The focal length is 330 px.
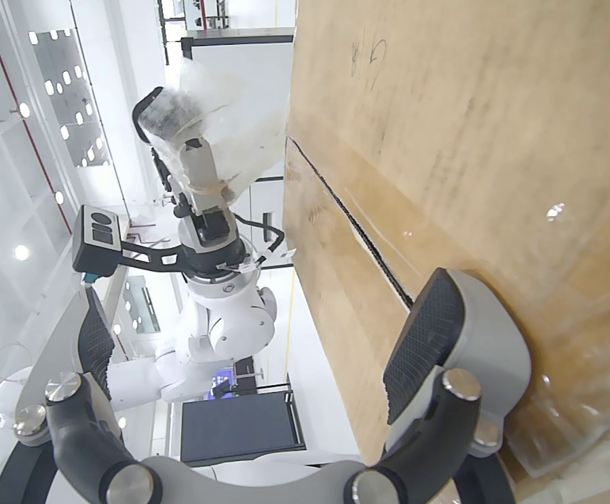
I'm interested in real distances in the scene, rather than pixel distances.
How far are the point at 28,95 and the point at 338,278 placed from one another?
656.9 centimetres

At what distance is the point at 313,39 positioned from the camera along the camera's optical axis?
0.797 ft

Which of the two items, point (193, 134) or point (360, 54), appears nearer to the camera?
point (360, 54)

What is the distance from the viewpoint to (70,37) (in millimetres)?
4534

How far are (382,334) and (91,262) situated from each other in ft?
0.763

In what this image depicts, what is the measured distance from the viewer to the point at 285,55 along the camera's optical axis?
0.784 metres

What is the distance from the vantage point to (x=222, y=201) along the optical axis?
0.860 ft

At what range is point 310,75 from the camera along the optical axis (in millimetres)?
254

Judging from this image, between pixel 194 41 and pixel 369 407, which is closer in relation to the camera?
pixel 369 407

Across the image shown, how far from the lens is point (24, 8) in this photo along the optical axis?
13.505 feet

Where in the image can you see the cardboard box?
(472,113)

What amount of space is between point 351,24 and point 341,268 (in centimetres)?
14.7

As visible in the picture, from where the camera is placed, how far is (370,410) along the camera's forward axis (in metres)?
0.198

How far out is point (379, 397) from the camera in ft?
0.623

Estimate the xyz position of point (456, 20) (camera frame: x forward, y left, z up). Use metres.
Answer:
(0.112, -0.051, 0.077)

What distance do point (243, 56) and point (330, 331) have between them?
0.738m

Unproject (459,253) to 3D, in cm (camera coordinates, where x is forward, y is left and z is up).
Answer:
(13.2, -5.7, -0.2)
